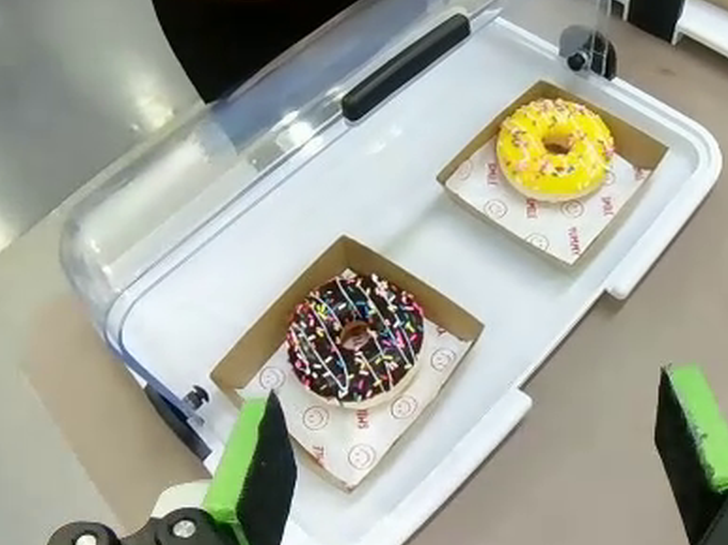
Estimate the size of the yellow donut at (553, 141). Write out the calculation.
Actual size ≈ 9.3 cm
Opposite edges: (497, 150), (614, 150)
Size in the image = 614 − 497 = 117 px
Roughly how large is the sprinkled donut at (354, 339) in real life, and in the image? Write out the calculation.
Actual size ≈ 8.8 cm
Opposite edges: (326, 397), (384, 281)
Size in the image = √((384 − 326)² + (397 − 281)²) = 130 px
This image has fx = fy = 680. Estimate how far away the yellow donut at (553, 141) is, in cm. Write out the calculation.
Depth = focal length × actual size / size in the image = 680 × 9.3 / 117 = 54.1 cm
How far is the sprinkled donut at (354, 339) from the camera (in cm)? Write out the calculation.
Depth = focal length × actual size / size in the image = 680 × 8.8 / 130 = 46.0 cm
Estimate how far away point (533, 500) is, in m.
0.405
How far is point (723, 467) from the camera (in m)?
0.098
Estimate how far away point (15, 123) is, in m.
1.945
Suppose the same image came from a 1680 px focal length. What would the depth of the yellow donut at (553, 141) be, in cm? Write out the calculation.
Depth = focal length × actual size / size in the image = 1680 × 9.3 / 117 = 133.5 cm
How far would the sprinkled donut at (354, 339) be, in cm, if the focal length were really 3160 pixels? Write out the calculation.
Depth = focal length × actual size / size in the image = 3160 × 8.8 / 130 = 213.9 cm
